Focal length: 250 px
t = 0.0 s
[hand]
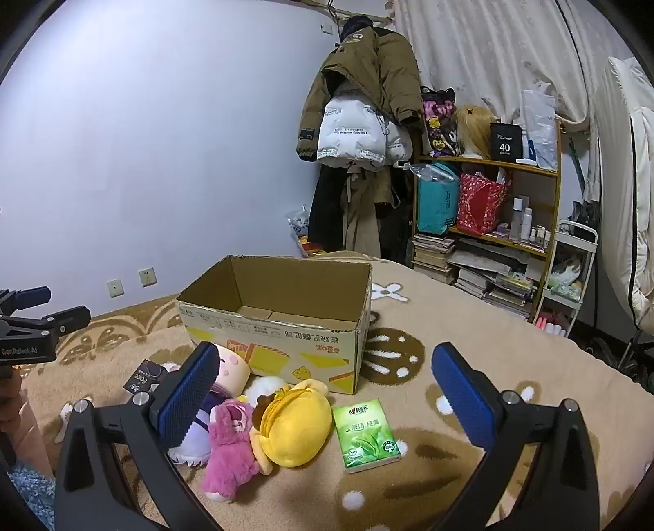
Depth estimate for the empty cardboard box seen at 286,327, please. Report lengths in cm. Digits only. 25.4
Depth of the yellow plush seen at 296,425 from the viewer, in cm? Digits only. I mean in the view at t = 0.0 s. 20.3
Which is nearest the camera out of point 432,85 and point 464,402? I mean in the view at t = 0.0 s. point 464,402
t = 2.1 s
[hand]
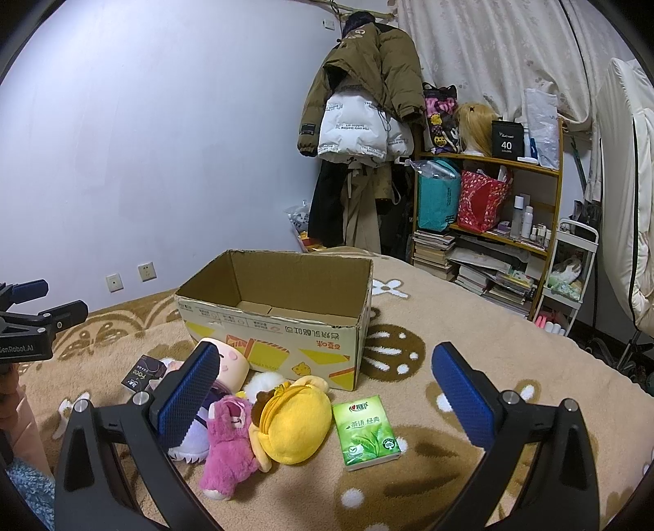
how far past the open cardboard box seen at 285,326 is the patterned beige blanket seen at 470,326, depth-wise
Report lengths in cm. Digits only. 12.9
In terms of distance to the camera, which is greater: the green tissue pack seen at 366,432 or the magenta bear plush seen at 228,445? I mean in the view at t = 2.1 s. green tissue pack
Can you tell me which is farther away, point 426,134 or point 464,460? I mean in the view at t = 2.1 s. point 426,134
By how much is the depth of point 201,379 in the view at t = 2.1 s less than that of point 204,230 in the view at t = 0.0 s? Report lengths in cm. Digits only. 112.1
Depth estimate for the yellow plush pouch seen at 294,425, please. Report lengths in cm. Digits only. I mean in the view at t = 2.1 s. 20.0
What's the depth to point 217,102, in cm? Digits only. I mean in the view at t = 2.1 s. 99.4
